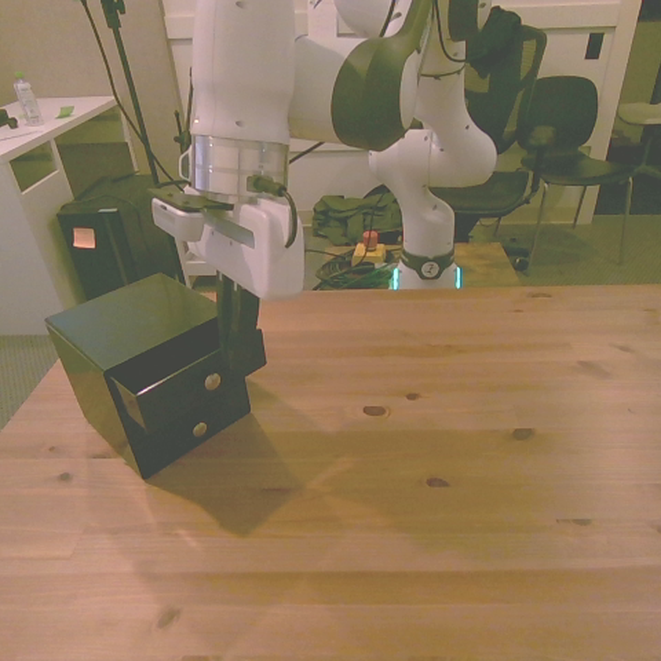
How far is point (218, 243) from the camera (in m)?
0.51
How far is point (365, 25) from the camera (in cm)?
63.4
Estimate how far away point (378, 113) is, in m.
0.47
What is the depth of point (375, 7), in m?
0.60
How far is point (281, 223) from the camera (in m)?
0.43
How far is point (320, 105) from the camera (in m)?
0.48
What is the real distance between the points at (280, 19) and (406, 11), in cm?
16.5
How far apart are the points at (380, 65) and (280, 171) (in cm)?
12.5
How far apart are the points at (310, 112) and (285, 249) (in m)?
0.15
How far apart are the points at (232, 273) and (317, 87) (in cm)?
18.4
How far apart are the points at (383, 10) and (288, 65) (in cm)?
22.0
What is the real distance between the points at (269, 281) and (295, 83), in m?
0.19
